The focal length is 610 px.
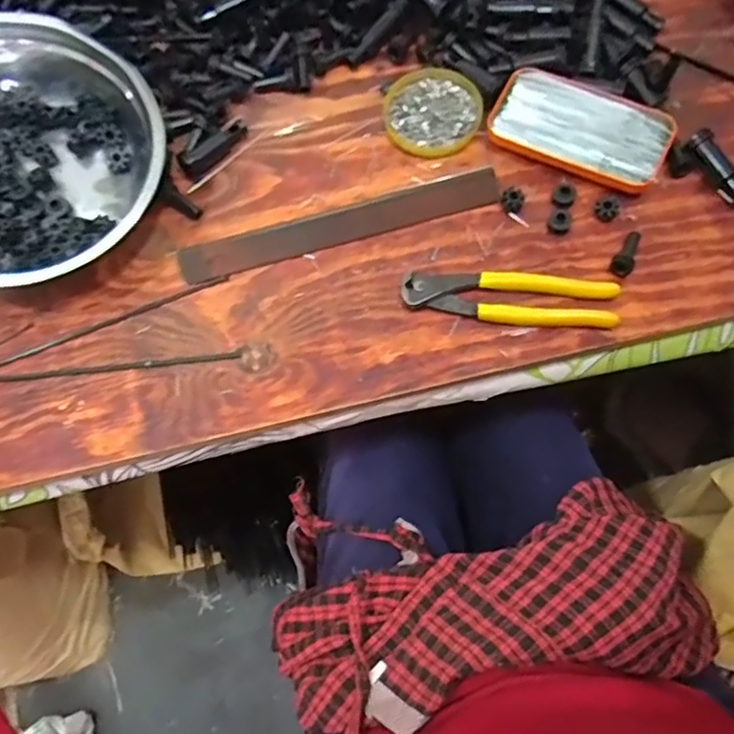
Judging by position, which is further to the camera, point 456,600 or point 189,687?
point 189,687

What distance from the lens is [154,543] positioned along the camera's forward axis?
118.5cm

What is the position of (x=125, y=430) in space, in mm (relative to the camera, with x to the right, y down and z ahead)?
(-185, 50, 473)

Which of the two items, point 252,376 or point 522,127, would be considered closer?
point 252,376

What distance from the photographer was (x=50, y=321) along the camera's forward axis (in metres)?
0.52

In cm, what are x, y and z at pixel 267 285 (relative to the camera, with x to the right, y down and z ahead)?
(-8.1, -6.5, 51.4)

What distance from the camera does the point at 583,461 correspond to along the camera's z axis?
1.940 ft

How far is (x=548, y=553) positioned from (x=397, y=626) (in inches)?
5.35

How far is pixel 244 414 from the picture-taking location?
46.8 centimetres

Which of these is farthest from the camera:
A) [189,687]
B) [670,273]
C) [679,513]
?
[189,687]

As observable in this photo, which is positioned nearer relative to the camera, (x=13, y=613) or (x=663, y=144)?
(x=663, y=144)

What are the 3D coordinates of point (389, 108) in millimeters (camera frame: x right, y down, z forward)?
(22, -226, 567)

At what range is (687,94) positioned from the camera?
0.56 meters

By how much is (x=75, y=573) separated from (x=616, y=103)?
41.36 inches

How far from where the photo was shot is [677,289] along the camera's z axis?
0.48 m

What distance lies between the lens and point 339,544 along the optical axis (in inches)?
21.96

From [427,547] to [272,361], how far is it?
0.22 meters

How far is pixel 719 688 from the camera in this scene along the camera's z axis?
1.521ft

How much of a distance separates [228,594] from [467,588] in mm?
793

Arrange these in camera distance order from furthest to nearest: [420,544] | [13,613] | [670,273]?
[13,613] > [420,544] > [670,273]

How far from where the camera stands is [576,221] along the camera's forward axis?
20.37 inches

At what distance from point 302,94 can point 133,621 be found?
3.277 ft

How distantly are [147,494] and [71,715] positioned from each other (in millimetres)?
408
